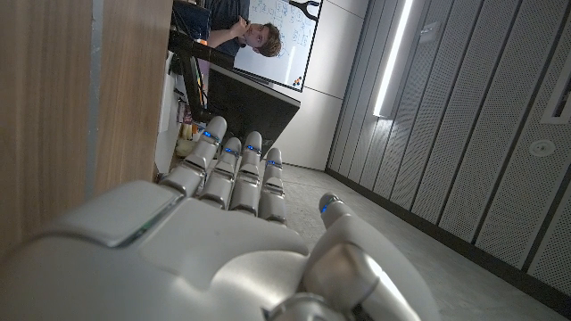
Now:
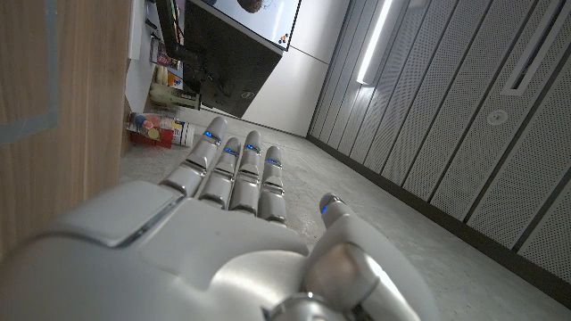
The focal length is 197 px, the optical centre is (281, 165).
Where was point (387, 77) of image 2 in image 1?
[405, 108]
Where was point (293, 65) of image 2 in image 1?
[307, 103]
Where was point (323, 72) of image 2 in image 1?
[337, 107]
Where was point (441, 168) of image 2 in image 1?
[482, 205]
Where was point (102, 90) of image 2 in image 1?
[133, 174]
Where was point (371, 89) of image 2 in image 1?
[389, 121]
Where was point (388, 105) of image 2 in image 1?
[410, 136]
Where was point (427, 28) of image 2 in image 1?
[442, 59]
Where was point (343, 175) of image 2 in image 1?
[369, 213]
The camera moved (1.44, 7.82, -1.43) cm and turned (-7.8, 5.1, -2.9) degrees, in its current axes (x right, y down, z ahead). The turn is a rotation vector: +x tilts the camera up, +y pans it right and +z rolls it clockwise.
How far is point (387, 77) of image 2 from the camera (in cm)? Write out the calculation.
Same point in image 1: (405, 108)
Lens distortion: small, but non-square pixels can throw off triangulation
Depth by eye ≈ 163.7 cm
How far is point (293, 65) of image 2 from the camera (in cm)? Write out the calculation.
Same point in image 1: (307, 103)
Lens distortion: small, but non-square pixels can throw off triangulation
Depth by eye ≈ 227.0 cm
